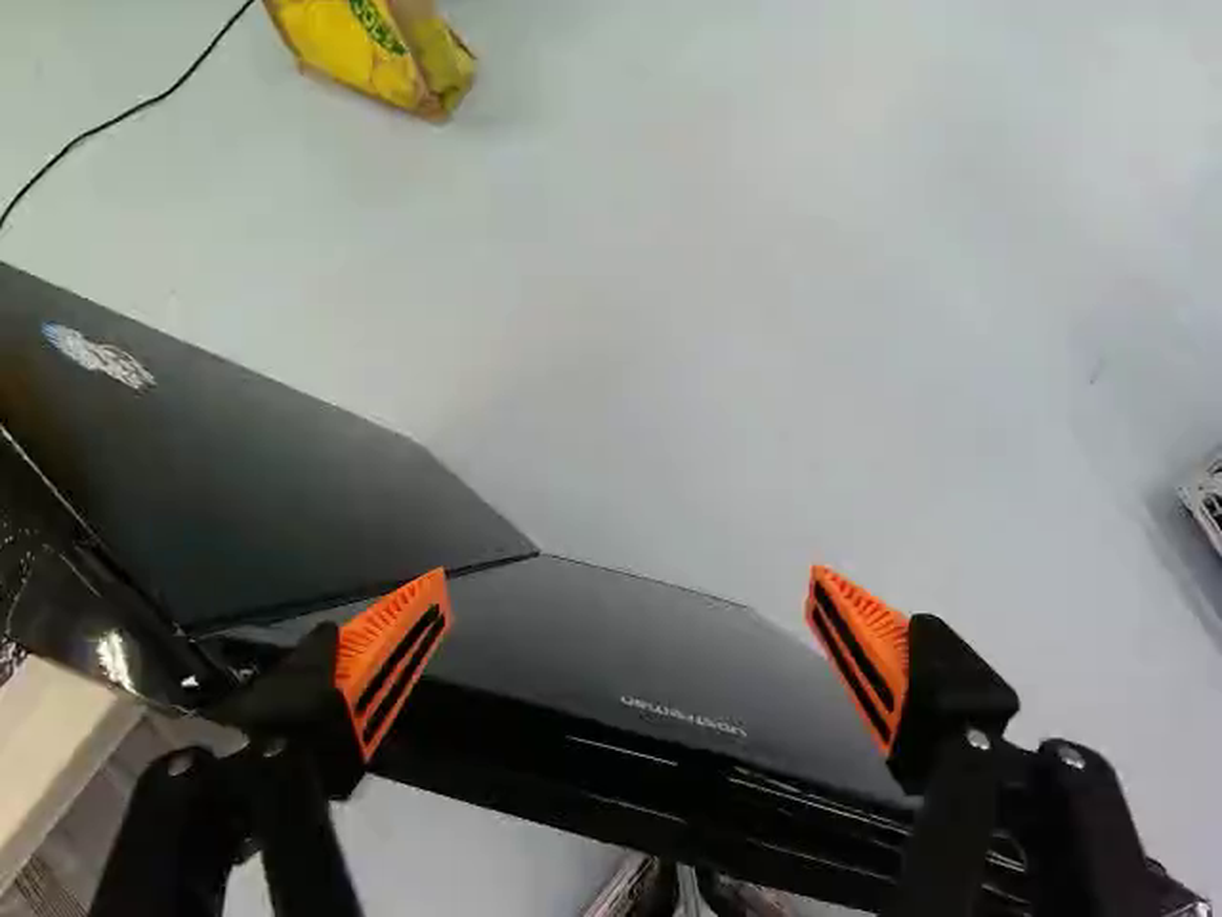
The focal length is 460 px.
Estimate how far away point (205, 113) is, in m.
1.144
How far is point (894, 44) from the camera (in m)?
1.143
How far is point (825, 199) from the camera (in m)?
1.094
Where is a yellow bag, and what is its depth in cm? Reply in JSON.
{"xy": [377, 46], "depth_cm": 98.6}
